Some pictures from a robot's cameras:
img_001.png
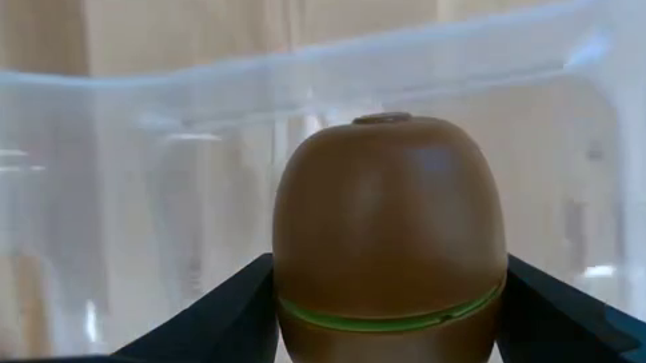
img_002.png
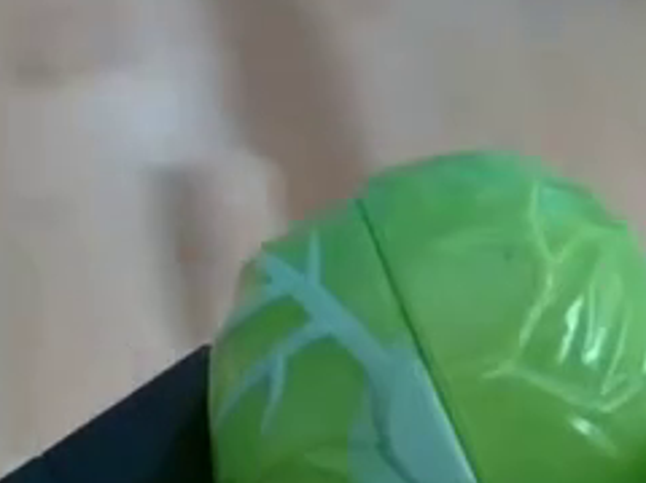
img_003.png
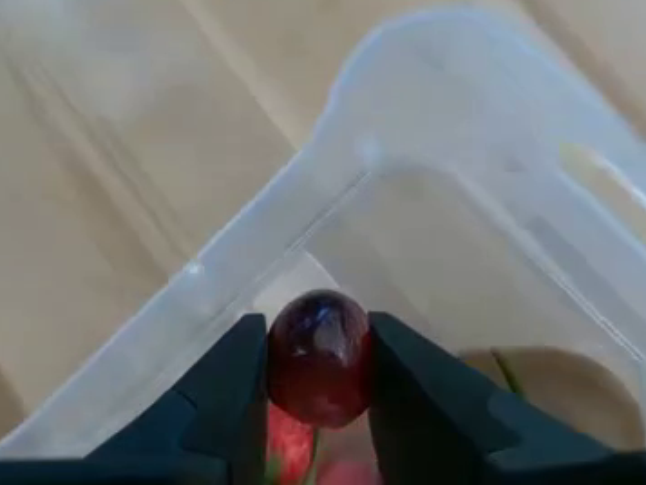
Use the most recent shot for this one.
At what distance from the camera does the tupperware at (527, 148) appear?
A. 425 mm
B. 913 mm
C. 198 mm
C.
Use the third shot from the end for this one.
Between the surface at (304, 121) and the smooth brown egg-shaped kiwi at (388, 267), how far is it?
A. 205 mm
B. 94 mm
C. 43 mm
B.
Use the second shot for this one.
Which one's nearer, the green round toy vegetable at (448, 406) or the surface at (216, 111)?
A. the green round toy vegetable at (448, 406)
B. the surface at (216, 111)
A.
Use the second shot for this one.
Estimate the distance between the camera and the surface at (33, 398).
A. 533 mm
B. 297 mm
B.
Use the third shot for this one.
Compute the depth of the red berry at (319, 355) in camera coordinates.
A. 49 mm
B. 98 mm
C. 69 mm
B.
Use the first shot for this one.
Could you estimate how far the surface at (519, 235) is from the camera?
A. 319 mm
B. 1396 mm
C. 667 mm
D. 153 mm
D.
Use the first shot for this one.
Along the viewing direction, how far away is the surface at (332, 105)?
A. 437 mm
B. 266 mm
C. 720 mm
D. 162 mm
D.
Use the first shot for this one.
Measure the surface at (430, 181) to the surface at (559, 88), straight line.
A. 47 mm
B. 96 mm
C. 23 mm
B.
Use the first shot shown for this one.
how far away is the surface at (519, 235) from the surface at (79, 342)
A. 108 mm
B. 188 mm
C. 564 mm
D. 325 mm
B.
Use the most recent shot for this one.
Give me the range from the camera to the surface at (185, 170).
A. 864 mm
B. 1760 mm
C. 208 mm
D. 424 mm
C.
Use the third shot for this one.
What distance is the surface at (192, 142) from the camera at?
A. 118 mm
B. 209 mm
B.
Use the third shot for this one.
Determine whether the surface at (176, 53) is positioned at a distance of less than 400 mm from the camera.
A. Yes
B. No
A.
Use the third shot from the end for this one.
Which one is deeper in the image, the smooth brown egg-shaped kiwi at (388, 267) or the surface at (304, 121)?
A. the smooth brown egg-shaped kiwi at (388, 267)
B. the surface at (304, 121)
B.
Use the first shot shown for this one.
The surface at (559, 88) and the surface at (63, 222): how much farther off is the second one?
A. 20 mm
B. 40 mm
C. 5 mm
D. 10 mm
B.
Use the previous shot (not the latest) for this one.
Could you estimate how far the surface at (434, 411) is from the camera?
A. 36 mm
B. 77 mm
B.
